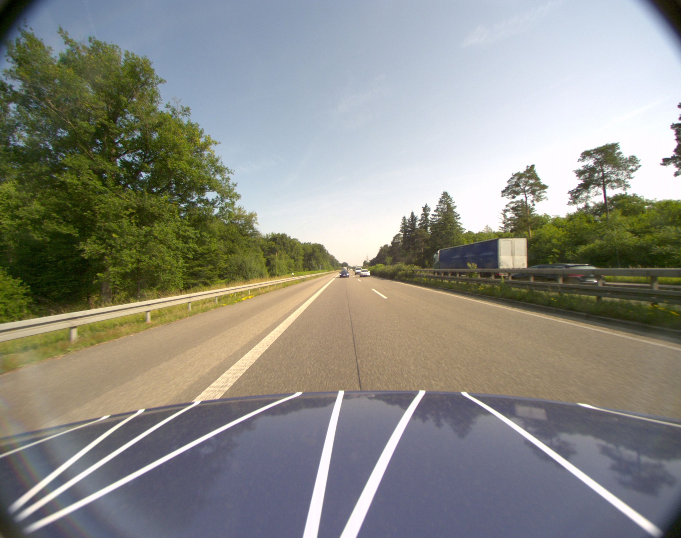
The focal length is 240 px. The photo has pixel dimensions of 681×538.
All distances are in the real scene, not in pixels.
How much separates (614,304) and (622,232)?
1276 inches

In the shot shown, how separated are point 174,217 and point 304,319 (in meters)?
15.5

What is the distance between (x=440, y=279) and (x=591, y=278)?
11471mm

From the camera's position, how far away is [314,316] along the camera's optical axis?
8714 mm

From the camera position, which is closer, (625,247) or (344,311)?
(344,311)

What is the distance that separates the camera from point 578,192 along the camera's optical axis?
32.3 metres

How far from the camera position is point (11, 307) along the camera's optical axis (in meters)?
12.4

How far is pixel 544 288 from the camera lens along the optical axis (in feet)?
29.7

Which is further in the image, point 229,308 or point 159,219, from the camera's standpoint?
point 159,219

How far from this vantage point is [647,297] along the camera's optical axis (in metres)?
5.98

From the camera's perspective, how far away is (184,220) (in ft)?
65.9

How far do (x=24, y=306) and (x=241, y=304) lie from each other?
12.1 metres

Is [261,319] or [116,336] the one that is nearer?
[116,336]

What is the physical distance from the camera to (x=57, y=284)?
23114mm

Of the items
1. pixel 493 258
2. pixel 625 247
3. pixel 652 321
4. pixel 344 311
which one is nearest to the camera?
pixel 652 321

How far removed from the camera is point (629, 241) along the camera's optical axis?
2733 centimetres

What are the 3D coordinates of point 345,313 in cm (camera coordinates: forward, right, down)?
(909, 16, 157)

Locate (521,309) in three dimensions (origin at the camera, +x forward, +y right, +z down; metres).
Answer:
(8.98, 6.73, 1.40)

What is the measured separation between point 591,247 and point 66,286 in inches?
2297

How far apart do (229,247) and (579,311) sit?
2065 inches

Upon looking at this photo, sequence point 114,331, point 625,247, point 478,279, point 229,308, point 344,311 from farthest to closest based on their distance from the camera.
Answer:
point 625,247, point 478,279, point 229,308, point 344,311, point 114,331

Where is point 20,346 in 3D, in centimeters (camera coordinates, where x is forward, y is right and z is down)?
(438, -588, 137)

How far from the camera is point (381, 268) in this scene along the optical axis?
4333cm
